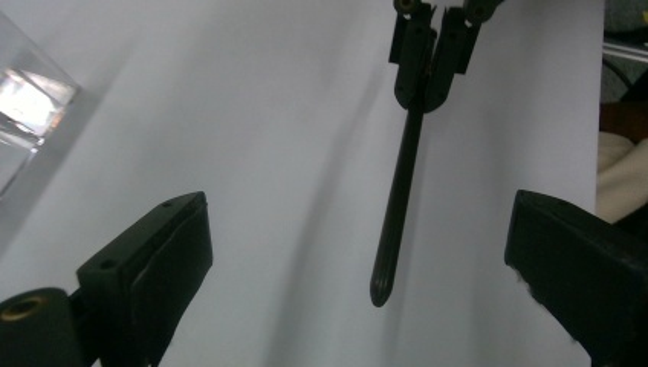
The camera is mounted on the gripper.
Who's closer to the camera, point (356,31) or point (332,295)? point (332,295)
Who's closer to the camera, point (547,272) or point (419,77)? point (547,272)
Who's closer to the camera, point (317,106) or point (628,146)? point (317,106)
